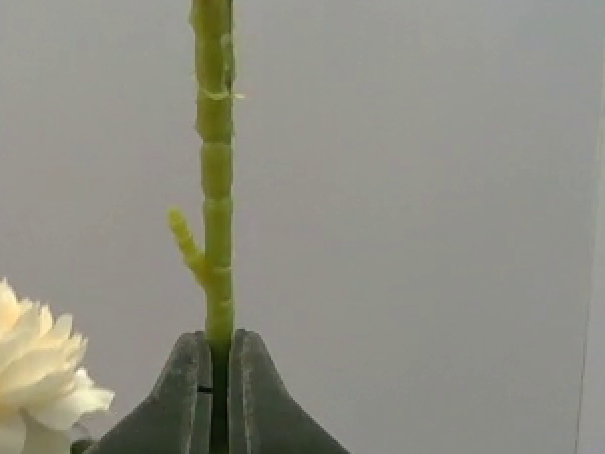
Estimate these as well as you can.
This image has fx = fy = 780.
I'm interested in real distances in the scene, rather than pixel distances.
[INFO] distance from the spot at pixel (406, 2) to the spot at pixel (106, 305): 28.1cm
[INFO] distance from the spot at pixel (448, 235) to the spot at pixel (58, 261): 26.2cm
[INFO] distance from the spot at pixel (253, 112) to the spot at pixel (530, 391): 28.0cm
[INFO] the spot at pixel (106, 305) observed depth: 47.8cm
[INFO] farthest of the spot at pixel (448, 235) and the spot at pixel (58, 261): The spot at pixel (448, 235)
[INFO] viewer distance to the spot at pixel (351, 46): 52.4cm
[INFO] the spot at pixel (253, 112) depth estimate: 50.6cm
